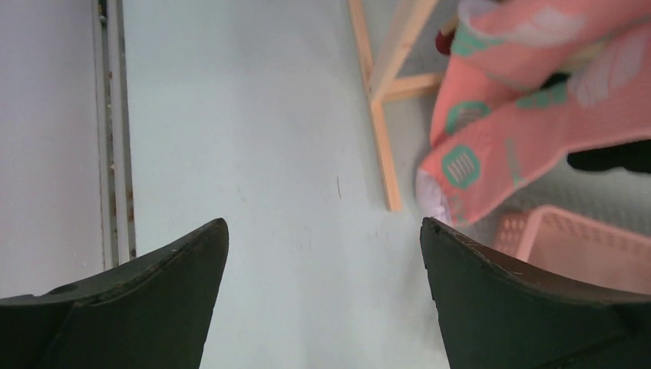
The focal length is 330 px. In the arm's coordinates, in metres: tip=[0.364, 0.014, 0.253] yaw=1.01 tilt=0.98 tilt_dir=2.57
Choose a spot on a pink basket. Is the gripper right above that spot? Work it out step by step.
Pink basket: pixel (582, 249)
Where the gripper would land: (324, 220)
Error right in the image ~ 0.311 m
Error up in the image ~ -0.038 m
Image right, in the arm's axes = (cos(yaw), sin(yaw)) = (cos(1.01), sin(1.01)) = (0.532, 0.847)
Image up, in the arm's axes = (-sin(yaw), cos(yaw)) = (-0.847, 0.532)
Move = error right * image right + error up * image up = 0.311 * (0.532, 0.847) + (-0.038) * (-0.847, 0.532) = (0.198, 0.243) m
Goal = tip + move = (0.364, 0.014) + (0.198, 0.243) = (0.562, 0.257) m
Distance to move = sqrt(0.198**2 + 0.243**2) = 0.313 m
Lined up (within 0.02 m)? 0.313 >= 0.02, so no
